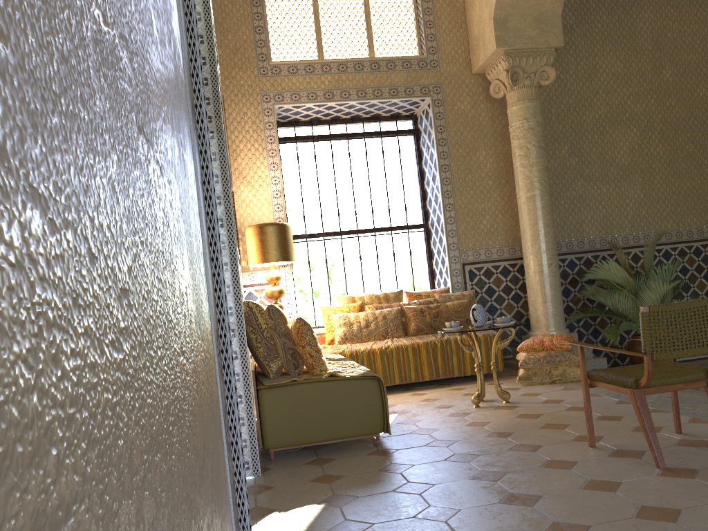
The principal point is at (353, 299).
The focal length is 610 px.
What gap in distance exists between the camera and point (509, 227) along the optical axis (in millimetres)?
11214

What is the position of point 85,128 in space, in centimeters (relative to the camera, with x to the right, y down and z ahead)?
(-23, -14, 51)

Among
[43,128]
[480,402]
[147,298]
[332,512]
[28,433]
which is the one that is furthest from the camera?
[480,402]

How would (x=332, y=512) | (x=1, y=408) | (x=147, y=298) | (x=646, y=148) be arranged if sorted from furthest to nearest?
(x=646, y=148)
(x=332, y=512)
(x=147, y=298)
(x=1, y=408)

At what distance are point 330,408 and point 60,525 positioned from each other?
568 cm

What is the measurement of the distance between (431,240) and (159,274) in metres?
11.3

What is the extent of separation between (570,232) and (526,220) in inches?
57.4

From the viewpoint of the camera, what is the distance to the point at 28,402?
1.07 ft

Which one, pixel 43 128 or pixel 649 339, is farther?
pixel 649 339

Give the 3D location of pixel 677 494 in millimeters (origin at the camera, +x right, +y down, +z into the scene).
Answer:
(2104, 1265, 3985)

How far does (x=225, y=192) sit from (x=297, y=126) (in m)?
6.60

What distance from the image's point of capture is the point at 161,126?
1059mm

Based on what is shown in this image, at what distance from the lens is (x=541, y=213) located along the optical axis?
33.9ft

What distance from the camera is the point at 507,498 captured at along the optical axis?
4.23 meters

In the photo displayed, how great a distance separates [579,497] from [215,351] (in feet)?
10.6

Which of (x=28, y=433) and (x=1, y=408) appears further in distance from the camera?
(x=28, y=433)

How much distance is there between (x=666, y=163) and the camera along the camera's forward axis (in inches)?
463

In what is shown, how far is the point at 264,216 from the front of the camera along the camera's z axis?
10.5 meters

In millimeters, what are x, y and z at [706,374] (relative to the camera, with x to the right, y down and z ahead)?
(2773, 587, 4809)

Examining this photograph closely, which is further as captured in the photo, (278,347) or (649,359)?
(278,347)

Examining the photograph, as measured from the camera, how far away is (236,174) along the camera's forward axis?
10435 millimetres

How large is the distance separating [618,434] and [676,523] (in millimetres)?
2136

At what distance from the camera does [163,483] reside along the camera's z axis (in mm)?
706
